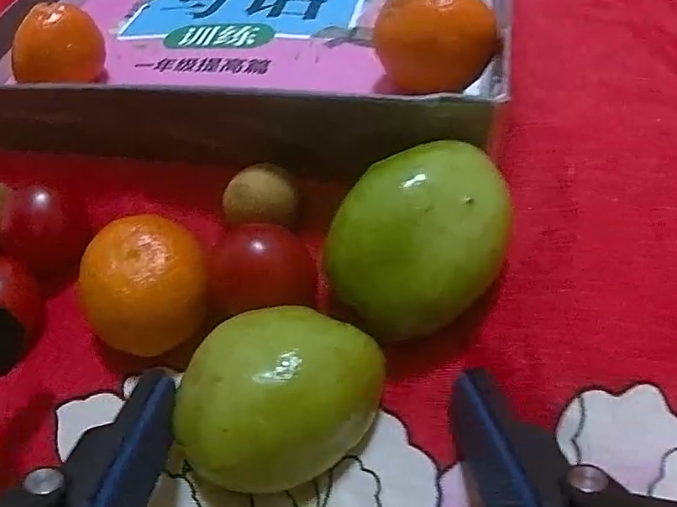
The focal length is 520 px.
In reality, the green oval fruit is 4.2 cm wide.
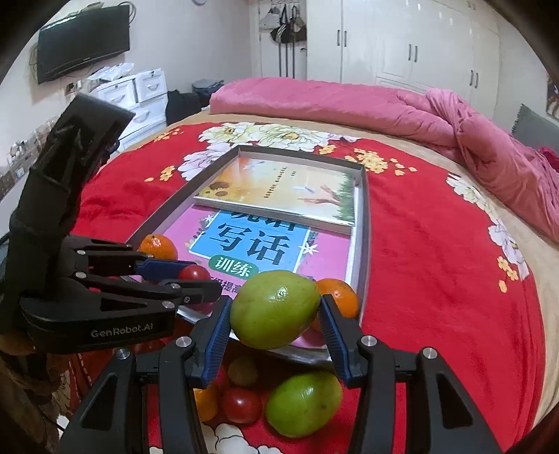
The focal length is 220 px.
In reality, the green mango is 4.2 cm wide.
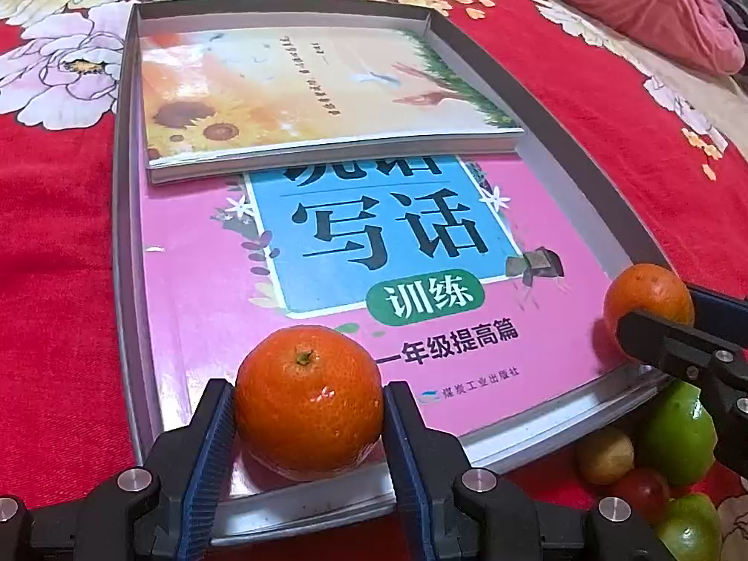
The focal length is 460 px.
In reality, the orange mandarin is 3.6 cm wide.
